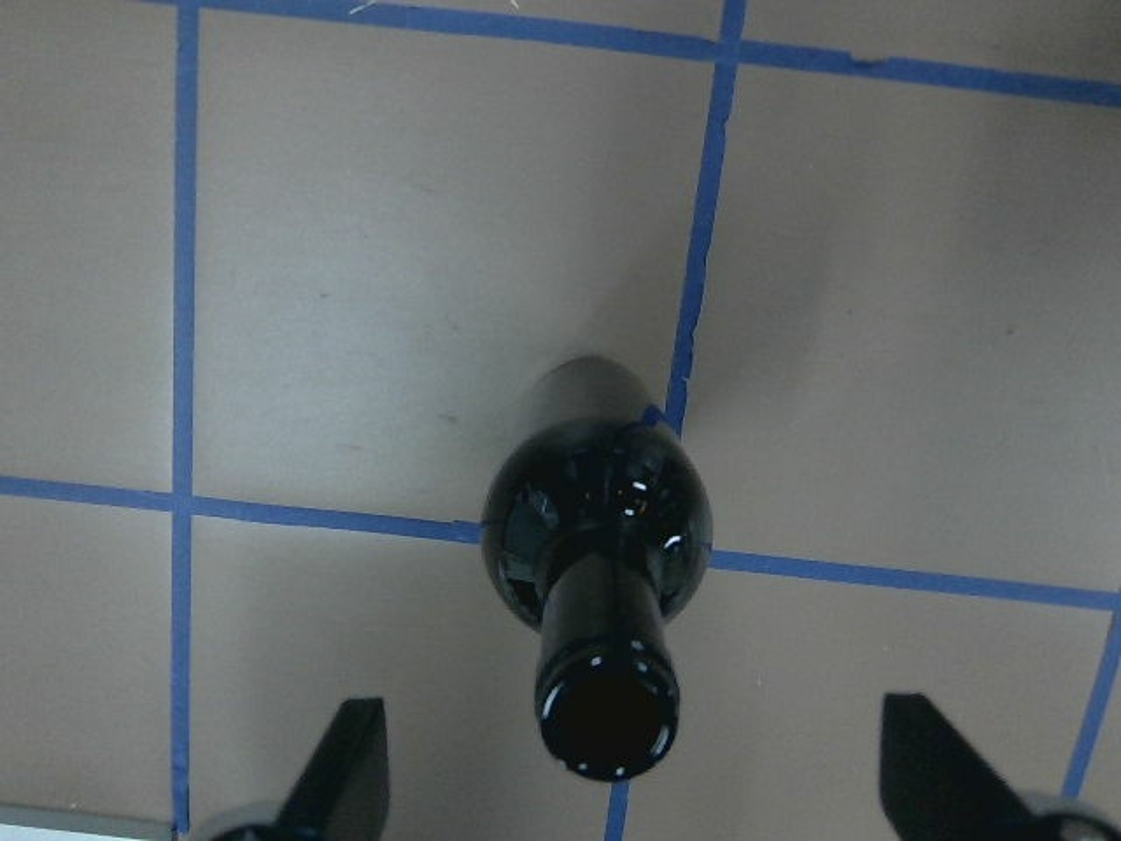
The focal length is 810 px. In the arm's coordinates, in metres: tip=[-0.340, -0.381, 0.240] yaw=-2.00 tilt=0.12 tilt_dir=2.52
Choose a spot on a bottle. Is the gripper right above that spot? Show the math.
Bottle: at (598, 524)
Spot straight below the gripper: (628, 714)
Gap right in the image: about -0.005 m
Gap up in the image: about 0.018 m
Image right, in the arm's axes = (cos(yaw), sin(yaw)) = (cos(-2.00), sin(-2.00)) = (-0.416, -0.909)
Image up, in the arm's axes = (-sin(yaw), cos(yaw)) = (0.909, -0.416)
Move = gap right * image right + gap up * image up = -0.005 * (-0.416, -0.909) + 0.018 * (0.909, -0.416) = (0.018, -0.003) m
Goal = tip + move = (-0.340, -0.381) + (0.018, -0.003) = (-0.322, -0.384) m
Distance to move = sqrt(0.018^2 + (-0.003)^2) = 0.018 m
Lined up (within 0.02 m)? 0.018 < 0.02, so yes
